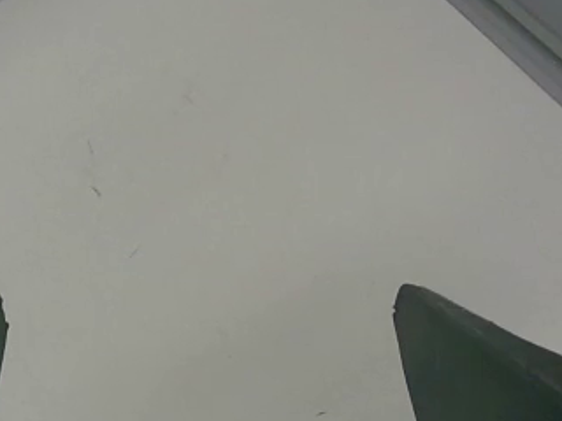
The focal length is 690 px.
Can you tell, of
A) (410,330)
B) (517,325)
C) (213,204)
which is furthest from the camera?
(213,204)

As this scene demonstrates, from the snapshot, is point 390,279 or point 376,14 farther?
point 376,14

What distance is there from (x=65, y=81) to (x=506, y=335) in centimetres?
52.9

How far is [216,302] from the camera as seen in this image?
0.44 m

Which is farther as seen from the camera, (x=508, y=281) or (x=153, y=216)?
(x=153, y=216)

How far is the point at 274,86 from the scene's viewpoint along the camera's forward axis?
510 mm

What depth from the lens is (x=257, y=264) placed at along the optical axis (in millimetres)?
445

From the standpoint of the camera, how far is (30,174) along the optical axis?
53.7 centimetres

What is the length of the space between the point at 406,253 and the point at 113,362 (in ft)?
0.65

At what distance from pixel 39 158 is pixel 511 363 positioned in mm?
500

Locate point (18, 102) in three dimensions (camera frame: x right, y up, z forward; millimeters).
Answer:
(-229, 95, 583)

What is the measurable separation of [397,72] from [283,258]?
15.4 cm

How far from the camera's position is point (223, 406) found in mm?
407

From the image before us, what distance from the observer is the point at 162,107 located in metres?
0.53

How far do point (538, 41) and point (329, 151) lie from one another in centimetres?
16.9

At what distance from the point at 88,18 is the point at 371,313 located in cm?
38.0

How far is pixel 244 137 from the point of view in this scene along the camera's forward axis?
1.624 ft

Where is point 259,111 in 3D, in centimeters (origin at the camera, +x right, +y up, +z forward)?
(-1.6, 7.2, 50.3)

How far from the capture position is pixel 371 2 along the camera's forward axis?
52.4cm

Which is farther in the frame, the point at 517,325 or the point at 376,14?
the point at 376,14

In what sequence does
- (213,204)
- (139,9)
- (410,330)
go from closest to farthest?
(410,330), (213,204), (139,9)

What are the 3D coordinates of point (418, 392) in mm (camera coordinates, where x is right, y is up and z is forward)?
(27, -36, 140)

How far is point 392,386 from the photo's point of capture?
38.8cm
